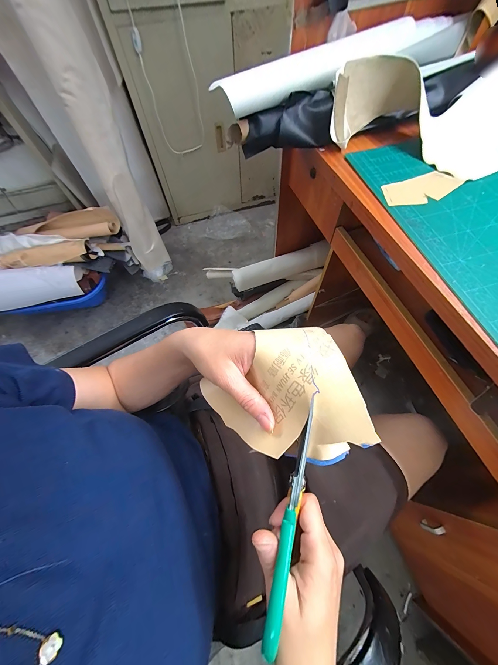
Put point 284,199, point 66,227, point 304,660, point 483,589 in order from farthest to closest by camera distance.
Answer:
point 66,227
point 284,199
point 483,589
point 304,660

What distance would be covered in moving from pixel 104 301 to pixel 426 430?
1.37 m

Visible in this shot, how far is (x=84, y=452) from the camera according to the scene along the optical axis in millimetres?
209

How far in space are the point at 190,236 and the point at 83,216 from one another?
560mm

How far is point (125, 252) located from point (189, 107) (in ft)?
2.10

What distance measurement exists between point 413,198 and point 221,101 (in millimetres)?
955

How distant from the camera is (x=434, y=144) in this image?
1.483 ft

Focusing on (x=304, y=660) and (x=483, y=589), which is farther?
(x=483, y=589)

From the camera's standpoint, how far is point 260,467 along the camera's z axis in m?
0.35

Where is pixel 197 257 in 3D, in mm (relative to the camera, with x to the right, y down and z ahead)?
(-302, -437, 1371)

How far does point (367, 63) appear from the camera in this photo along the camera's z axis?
42.2cm

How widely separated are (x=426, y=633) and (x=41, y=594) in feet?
3.56

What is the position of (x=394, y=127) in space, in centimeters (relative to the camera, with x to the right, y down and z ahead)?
(31.6, -44.3, 51.1)

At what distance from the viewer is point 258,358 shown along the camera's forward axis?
20.0 centimetres

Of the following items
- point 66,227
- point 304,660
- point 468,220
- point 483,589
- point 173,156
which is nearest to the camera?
point 304,660

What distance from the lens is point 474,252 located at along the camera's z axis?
355 millimetres

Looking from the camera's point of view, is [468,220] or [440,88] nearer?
[468,220]

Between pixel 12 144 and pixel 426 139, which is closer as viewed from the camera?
pixel 426 139

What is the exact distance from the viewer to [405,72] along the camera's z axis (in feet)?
1.46

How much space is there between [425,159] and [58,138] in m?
1.62

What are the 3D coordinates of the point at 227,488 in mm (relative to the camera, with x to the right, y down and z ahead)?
(-29, 206, 313)

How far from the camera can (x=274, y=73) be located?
0.43 metres

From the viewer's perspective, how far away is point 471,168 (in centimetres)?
43.5
